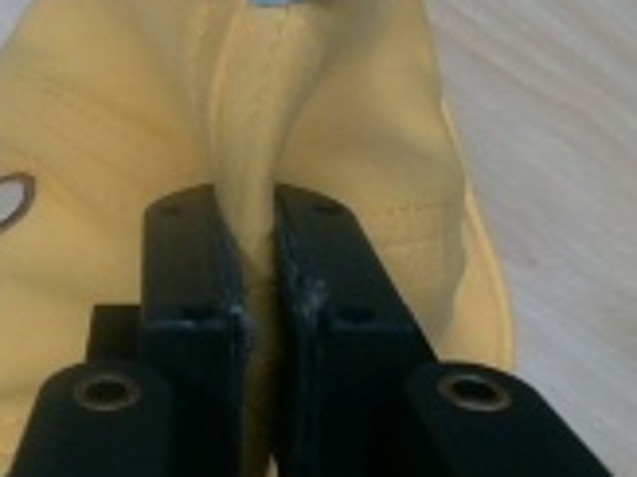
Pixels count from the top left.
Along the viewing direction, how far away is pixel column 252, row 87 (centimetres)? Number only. 10.9
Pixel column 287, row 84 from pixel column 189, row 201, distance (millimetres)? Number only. 20
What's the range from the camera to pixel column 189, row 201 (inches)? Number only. 4.3
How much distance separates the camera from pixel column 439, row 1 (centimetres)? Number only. 34.4
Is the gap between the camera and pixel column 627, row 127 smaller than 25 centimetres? no
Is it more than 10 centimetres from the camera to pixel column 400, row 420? no
